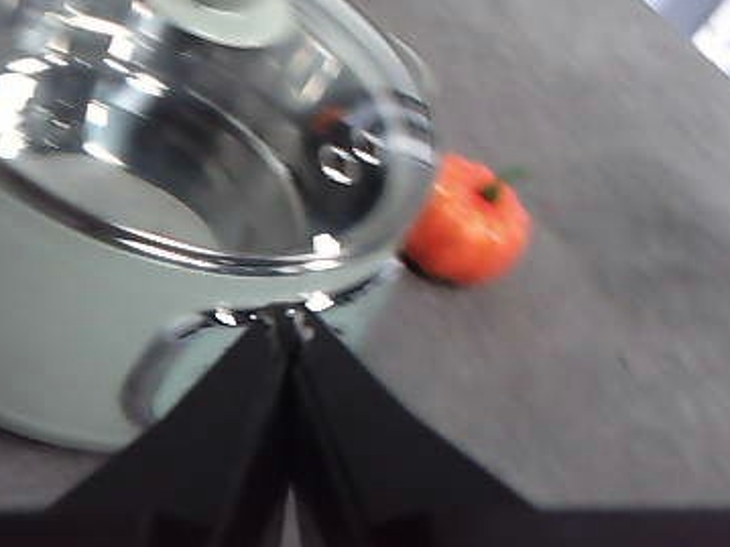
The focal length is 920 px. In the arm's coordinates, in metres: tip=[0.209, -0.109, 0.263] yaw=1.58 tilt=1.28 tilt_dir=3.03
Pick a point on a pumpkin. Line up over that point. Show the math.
Pumpkin: pixel (466, 234)
Going straight down, the gripper lands: below the image
Error right in the image ≈ 0.200 m
Error up in the image ≈ 0.305 m
Image right, in the arm's axes = (cos(yaw), sin(yaw)) = (cos(1.58), sin(1.58)) = (-0.009, 1.000)
Image up, in the arm's axes = (-sin(yaw), cos(yaw)) = (-1.000, -0.009)
Move = error right × image right + error up × image up = 0.200 × (-0.009, 1.000) + 0.305 × (-1.000, -0.009) = (-0.307, 0.197) m
Target = tip + move = (0.209, -0.109) + (-0.307, 0.197) = (-0.098, 0.088) m
Distance to move = √((-0.307)² + 0.197²) = 0.365 m
Already lined up (within 0.02 m)? 0.365 ≥ 0.02, so no
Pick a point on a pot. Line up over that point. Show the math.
Pot: pixel (31, 332)
Going straight down, the gripper lands: below the image
Error right in the image ≈ -0.027 m
Error up in the image ≈ 0.127 m
Image right, in the arm's axes = (cos(yaw), sin(yaw)) = (cos(1.58), sin(1.58)) = (-0.009, 1.000)
Image up, in the arm's axes = (-sin(yaw), cos(yaw)) = (-1.000, -0.009)
Move = error right × image right + error up × image up = -0.027 × (-0.009, 1.000) + 0.127 × (-1.000, -0.009) = (-0.127, -0.028) m
Target = tip + move = (0.209, -0.109) + (-0.127, -0.028) = (0.082, -0.137) m
Distance to move = √((-0.127)² + (-0.028)²) = 0.130 m
Already lined up (within 0.02 m)? 0.130 ≥ 0.02, so no
